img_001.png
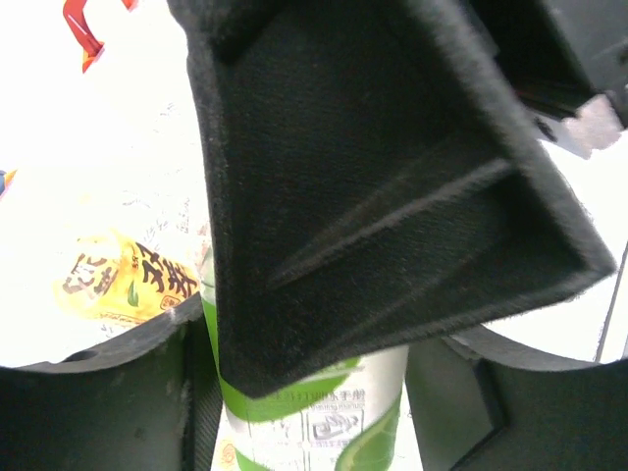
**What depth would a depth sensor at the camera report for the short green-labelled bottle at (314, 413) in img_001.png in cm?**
Approx. 9.6 cm.

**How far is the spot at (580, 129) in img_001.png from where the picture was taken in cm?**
Approx. 6.2 cm.

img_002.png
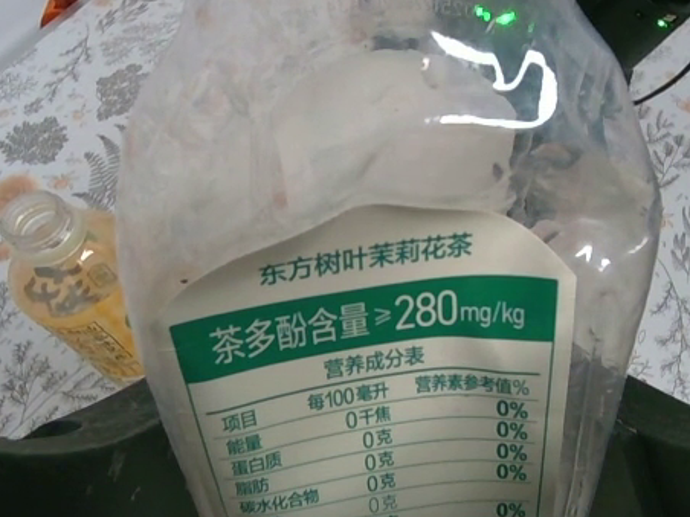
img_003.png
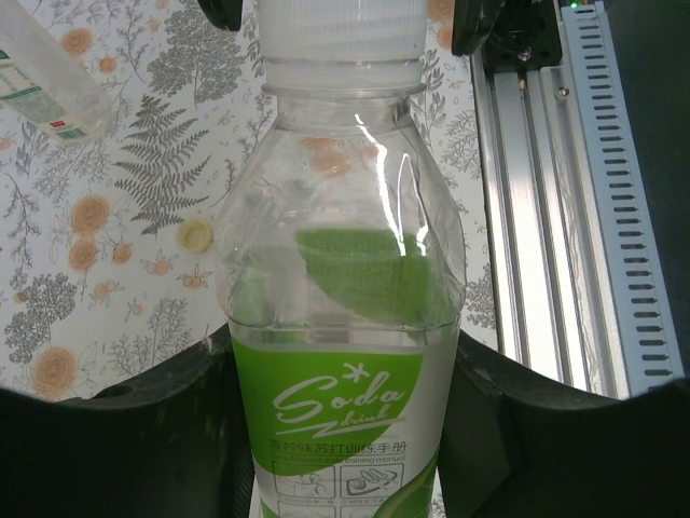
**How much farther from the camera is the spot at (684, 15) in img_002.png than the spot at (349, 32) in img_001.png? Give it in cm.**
20.9 cm.

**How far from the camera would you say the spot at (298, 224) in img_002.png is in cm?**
Approx. 6.1 cm.

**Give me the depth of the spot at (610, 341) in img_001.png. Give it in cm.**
Approx. 30.9 cm.

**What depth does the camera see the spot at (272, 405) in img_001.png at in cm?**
Approx. 9.5 cm.

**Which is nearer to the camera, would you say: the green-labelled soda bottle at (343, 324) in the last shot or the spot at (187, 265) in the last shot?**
The green-labelled soda bottle at (343, 324) in the last shot.

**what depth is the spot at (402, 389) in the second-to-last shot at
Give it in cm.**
Approx. 6.9 cm.

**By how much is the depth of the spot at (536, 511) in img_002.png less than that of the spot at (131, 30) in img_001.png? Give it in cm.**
51.0 cm.

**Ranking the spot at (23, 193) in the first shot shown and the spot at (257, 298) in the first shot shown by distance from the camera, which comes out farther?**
The spot at (23, 193) in the first shot shown.

